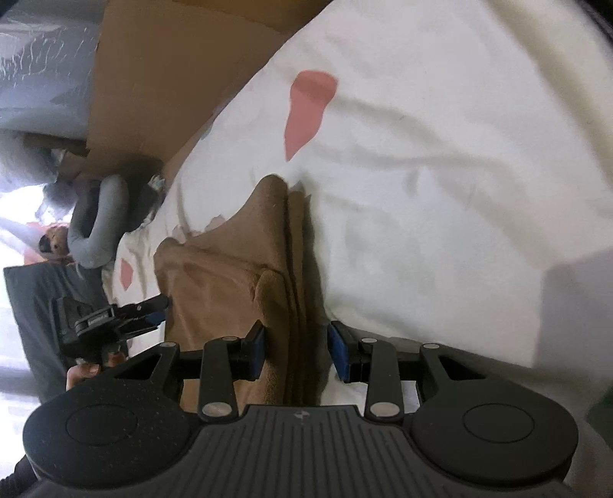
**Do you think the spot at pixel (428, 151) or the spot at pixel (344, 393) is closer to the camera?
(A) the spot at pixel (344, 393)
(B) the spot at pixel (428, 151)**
(B)

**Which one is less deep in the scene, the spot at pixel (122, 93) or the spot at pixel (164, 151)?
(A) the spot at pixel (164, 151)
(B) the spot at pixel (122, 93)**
(B)

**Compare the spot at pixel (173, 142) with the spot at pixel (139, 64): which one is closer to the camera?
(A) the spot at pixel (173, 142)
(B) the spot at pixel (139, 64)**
(B)

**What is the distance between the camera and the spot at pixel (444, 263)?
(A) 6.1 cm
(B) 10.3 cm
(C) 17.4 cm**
(B)

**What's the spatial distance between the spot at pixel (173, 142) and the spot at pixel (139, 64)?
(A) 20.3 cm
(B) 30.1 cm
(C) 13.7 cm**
(A)

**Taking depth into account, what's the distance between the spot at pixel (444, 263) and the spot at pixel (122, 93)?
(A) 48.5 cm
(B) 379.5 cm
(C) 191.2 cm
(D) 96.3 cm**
(A)

